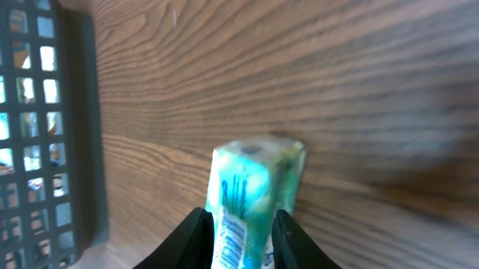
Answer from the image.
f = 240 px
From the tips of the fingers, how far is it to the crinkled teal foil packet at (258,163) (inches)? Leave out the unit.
0.9

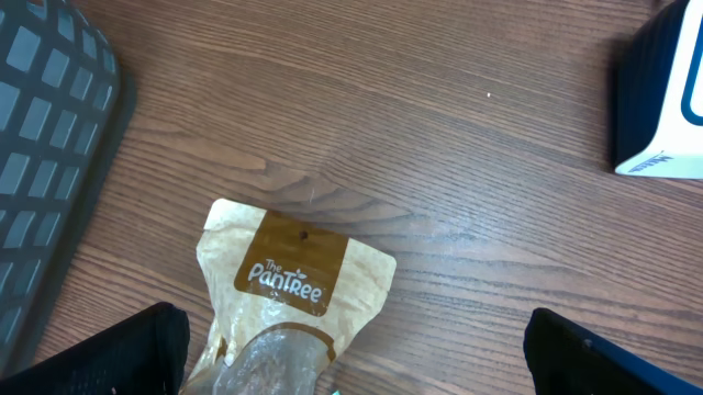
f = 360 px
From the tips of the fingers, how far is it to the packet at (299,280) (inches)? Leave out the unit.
6.4

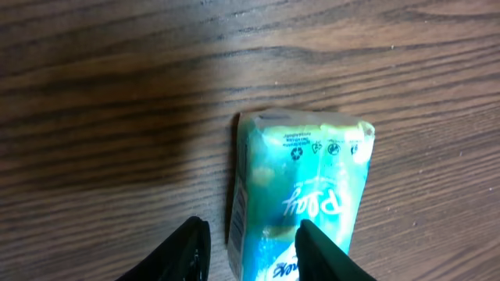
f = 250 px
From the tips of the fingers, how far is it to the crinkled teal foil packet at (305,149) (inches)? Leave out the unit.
1.5

